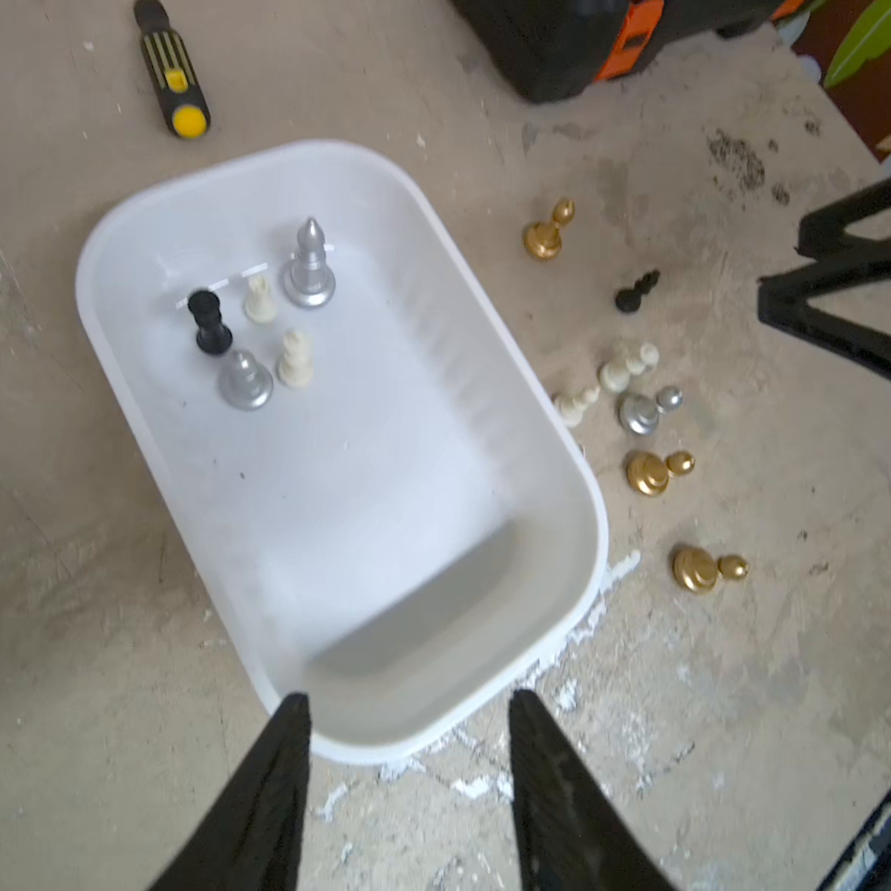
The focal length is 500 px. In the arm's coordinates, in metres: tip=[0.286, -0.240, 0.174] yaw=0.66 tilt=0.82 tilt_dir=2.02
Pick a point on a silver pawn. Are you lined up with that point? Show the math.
Silver pawn: pixel (309, 283)
Going straight down, the gripper lands at: (344, 660)
Gap right in the picture ≈ -0.028 m
Gap up in the picture ≈ 0.181 m
Picture right, in the arm's axes = (cos(yaw), sin(yaw)) = (cos(0.66), sin(0.66)) = (0.790, 0.613)
Picture up, in the arm's axes = (-sin(yaw), cos(yaw)) = (-0.613, 0.790)
Move = gap right × picture right + gap up × picture up = -0.028 × (0.790, 0.613) + 0.181 × (-0.613, 0.790) = (-0.133, 0.126) m
New position = tip + move = (0.286, -0.240) + (-0.133, 0.126) = (0.153, -0.114) m
Length of the move = √((-0.133)² + 0.126²) = 0.183 m
Lined up (within 0.02 m)? 0.183 ≥ 0.02, so no
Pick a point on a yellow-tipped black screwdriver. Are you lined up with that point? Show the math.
Yellow-tipped black screwdriver: pixel (165, 57)
Going straight down, the gripper lands at: (344, 660)
Gap right in the picture ≈ -0.117 m
Gap up in the picture ≈ 0.305 m
Picture right, in the arm's axes = (cos(yaw), sin(yaw)) = (cos(0.66), sin(0.66)) = (0.790, 0.613)
Picture up, in the arm's axes = (-sin(yaw), cos(yaw)) = (-0.613, 0.790)
Move = gap right × picture right + gap up × picture up = -0.117 × (0.790, 0.613) + 0.305 × (-0.613, 0.790) = (-0.279, 0.169) m
New position = tip + move = (0.286, -0.240) + (-0.279, 0.169) = (0.007, -0.071) m
Length of the move = √((-0.279)² + 0.169²) = 0.326 m
Lined up (within 0.02 m)? 0.326 ≥ 0.02, so no
